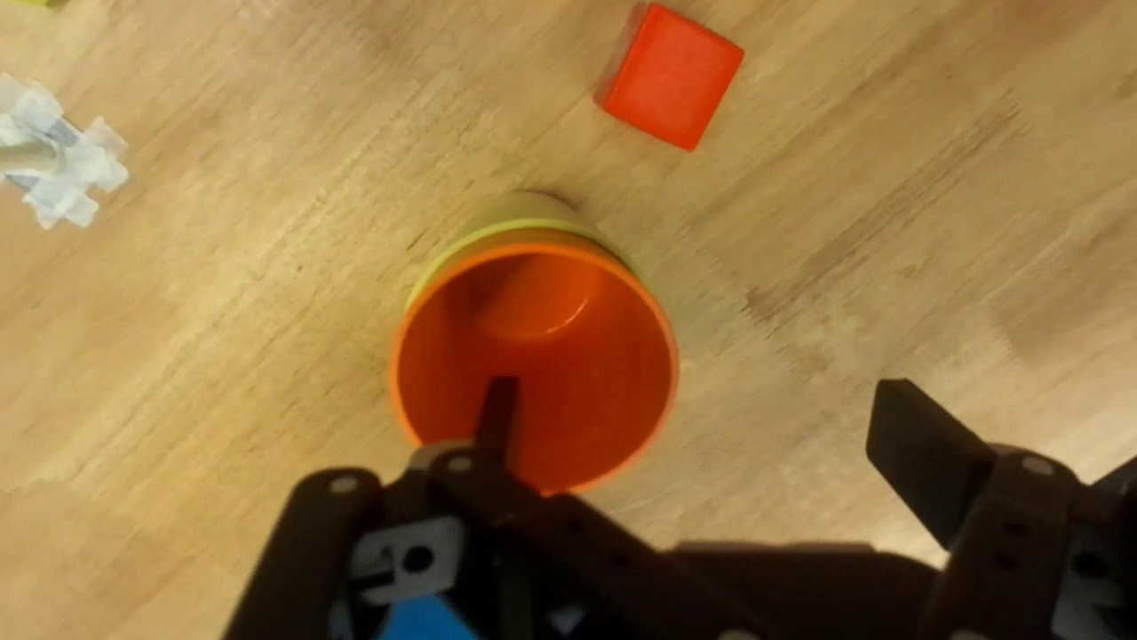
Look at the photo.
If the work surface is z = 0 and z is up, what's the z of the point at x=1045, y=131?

0 mm

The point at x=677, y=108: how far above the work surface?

29 mm

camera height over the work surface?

256 mm

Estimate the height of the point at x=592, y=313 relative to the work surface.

29 mm

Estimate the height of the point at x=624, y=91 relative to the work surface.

29 mm

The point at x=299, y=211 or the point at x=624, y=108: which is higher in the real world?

The point at x=624, y=108

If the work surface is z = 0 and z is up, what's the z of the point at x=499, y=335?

25 mm

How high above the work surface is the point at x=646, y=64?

29 mm

